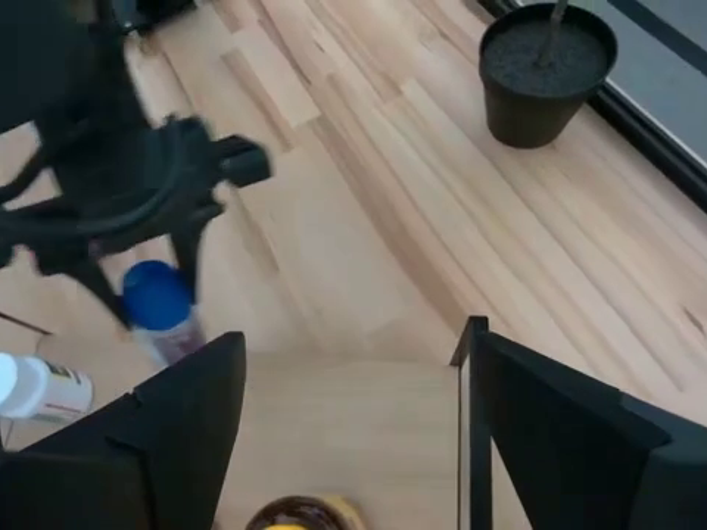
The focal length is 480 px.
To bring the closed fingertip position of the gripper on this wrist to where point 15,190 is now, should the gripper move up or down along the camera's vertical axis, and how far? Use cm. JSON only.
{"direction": "up", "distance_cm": 6.1}

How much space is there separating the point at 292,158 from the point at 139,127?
13.19 inches

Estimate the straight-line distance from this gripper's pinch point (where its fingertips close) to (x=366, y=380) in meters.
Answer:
0.304

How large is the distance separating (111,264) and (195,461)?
0.526 m

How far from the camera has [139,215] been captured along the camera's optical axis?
0.730 ft

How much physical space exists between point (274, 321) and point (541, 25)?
1.307 feet

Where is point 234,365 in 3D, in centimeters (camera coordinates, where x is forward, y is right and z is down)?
(9.1, -2.3, 1.9)

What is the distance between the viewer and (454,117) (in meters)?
0.561

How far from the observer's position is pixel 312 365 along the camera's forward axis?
1.357ft

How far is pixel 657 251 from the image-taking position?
1.542ft

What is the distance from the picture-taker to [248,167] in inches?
11.25

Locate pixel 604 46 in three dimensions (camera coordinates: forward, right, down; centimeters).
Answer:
(46.3, 23.4, -20.5)

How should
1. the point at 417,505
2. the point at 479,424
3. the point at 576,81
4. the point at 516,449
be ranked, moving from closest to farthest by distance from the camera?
the point at 516,449
the point at 479,424
the point at 417,505
the point at 576,81

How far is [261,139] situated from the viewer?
58.1 centimetres

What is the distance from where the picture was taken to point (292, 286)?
0.496m

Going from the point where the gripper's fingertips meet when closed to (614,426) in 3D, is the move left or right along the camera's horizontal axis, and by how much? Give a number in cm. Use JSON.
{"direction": "right", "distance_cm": 3.2}

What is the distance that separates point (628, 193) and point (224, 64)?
20.28 inches

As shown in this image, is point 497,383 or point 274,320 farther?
point 274,320

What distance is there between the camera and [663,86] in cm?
162.2

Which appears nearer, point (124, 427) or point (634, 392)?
point (124, 427)

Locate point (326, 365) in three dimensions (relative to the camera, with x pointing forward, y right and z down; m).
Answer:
(0.412, -0.024, 0.087)

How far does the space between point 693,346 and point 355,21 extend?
1.767 feet

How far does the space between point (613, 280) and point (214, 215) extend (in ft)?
1.228

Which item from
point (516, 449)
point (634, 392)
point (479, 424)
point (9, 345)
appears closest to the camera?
point (516, 449)

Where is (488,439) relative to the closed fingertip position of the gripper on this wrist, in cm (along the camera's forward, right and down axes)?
(13.9, 6.6, 7.0)

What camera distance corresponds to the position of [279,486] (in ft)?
1.233

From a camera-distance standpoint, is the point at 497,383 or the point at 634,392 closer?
the point at 497,383
